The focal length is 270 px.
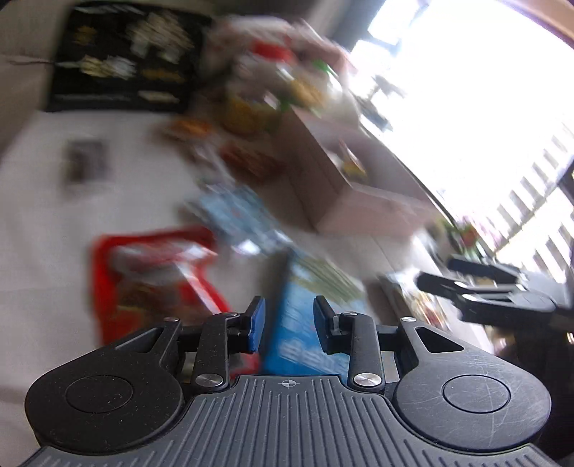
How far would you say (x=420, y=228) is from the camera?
38.1cm

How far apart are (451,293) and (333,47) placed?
484 mm

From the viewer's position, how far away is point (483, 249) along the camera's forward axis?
1714 millimetres

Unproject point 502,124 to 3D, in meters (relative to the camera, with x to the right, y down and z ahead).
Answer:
(1.894, -0.995, 1.642)

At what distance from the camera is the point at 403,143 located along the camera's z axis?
2.28m

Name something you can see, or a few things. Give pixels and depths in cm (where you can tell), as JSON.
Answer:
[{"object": "blue snack bag", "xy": [305, 323], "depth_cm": 19.1}, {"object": "small clear-wrapped pack", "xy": [236, 219]}, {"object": "small dark packet", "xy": [85, 161], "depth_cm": 21.2}]

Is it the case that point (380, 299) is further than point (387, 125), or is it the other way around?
point (387, 125)

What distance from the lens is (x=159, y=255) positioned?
6.69 inches

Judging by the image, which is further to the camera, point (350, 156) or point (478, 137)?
point (478, 137)

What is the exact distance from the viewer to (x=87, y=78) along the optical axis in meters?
0.23

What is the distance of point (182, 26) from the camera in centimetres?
27.1

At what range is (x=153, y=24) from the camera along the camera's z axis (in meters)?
0.24

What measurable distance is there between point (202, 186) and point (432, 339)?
0.828 feet

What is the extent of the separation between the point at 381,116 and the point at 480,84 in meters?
1.10

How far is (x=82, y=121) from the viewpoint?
246 millimetres

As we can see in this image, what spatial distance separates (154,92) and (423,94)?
2675 millimetres

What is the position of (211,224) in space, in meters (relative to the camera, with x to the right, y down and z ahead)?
(-0.068, -0.011, 0.233)

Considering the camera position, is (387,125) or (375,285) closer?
(375,285)
